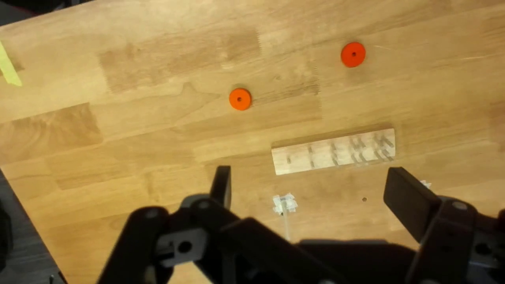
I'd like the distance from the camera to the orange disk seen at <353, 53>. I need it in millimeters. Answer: 467 millimeters, roughly.
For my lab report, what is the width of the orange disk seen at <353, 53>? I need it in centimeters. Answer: Best guess: 4 centimeters.
